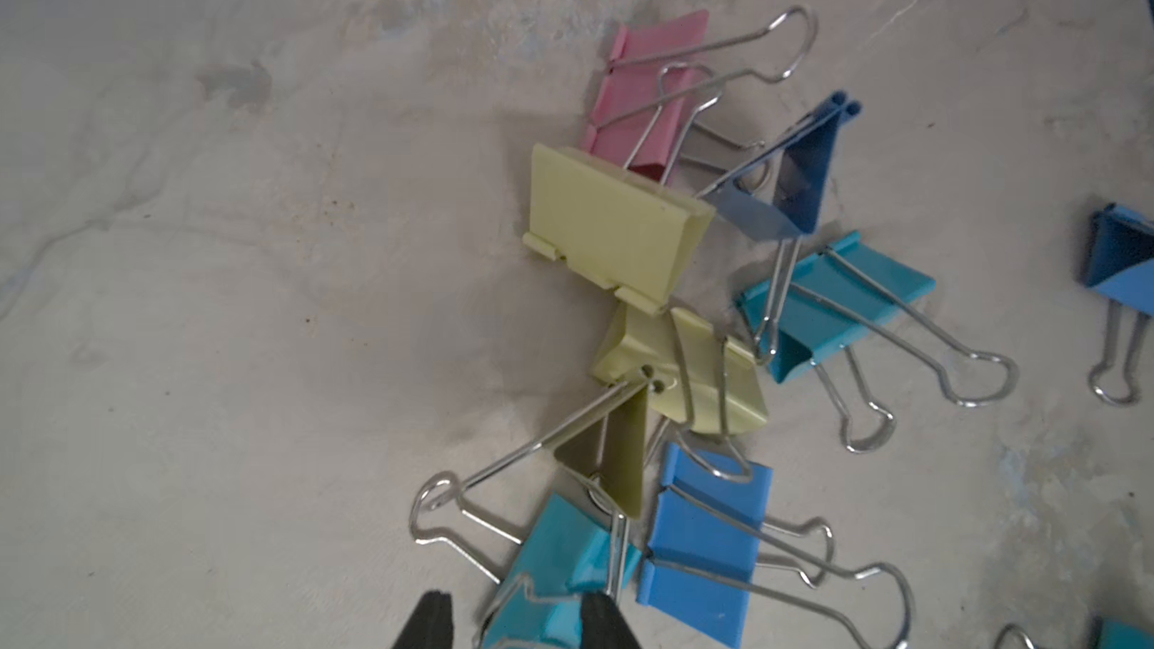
### What's your best estimate of how long the yellow clip at (608, 222) is?
(1) 32 mm
(2) 52 mm
(3) 11 mm
(4) 19 mm
2

### I'd like to know the width of the yellow clip at (608, 222).
33 mm

### Of the two, the teal binder clip at (850, 288) and the yellow clip at (608, 222), which is closest to the camera?
(1) the teal binder clip
(2) the yellow clip
2

### How far is the pink clip at (632, 82) from me, looking through this camera?
(1) 84 mm
(2) 166 mm
(3) 328 mm
(4) 647 mm
2

